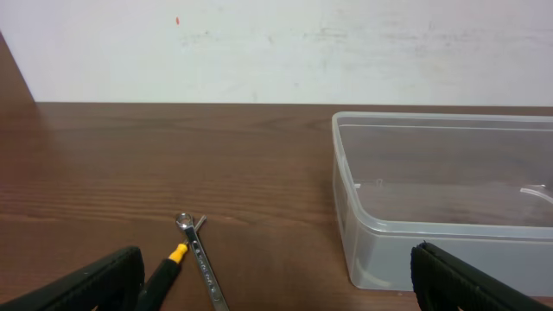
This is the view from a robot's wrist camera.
Cropping in from just one edge, from which edge, top or bottom, would the slim silver wrench seen at column 185, row 220 survive longer than the screwdriver seen at column 152, row 294?
Bottom.
Hand placement for shoving the screwdriver seen at column 152, row 294 toward the gripper: left or right side of it, from the camera's view?
Left.
Measured horizontally, which side edge of the photo is a longer distance from the container seen at column 444, row 175: right or left?
Left.
After giving the photo a quarter turn to the left, is the gripper above or below the slim silver wrench seen at column 185, row 220?
Above.
